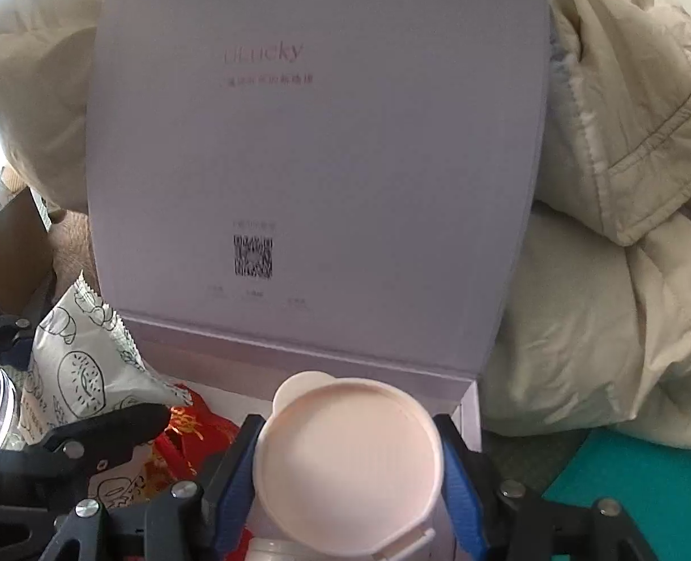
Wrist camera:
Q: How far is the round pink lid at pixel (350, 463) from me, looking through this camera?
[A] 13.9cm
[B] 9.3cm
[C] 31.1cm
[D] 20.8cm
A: B
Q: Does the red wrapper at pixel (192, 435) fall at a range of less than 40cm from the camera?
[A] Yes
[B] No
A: A
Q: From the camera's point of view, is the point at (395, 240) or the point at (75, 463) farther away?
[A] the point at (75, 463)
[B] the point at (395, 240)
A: B
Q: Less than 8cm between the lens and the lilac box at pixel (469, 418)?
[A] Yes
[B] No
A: B
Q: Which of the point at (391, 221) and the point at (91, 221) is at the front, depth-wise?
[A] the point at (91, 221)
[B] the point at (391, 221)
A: B
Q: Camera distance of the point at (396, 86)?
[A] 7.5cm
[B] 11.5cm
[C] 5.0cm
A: B
